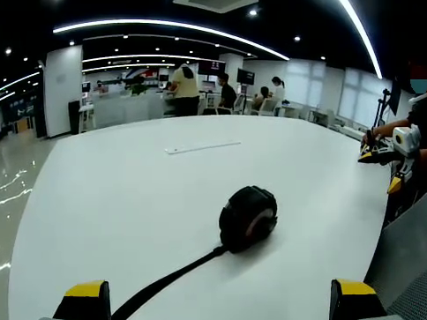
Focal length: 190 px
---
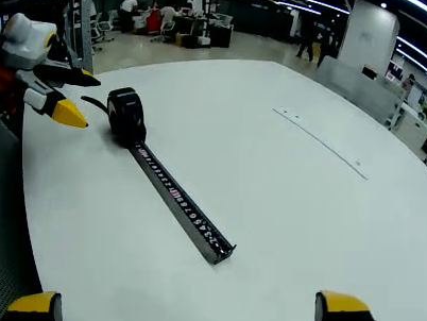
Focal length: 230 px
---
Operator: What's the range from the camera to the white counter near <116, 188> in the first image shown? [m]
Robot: Looks like 0.373 m.
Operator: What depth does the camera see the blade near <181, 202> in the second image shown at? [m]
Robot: The depth is 0.270 m.
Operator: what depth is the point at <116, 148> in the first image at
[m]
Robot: Roughly 0.610 m from the viewpoint.
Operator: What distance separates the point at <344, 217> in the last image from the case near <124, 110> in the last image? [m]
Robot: It's about 0.391 m.
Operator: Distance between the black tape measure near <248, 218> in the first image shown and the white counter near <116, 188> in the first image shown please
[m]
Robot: It's about 0.303 m.
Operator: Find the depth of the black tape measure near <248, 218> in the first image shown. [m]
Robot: Around 0.220 m.
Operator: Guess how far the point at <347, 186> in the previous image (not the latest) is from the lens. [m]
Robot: Maybe 0.454 m.
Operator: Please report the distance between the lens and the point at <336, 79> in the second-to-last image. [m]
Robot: The point at <336, 79> in the second-to-last image sits about 4.734 m away.
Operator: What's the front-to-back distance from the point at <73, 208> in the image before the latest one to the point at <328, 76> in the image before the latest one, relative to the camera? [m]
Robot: My estimate is 4.629 m.
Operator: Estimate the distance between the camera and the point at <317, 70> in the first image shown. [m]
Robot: It's about 5.212 m away.
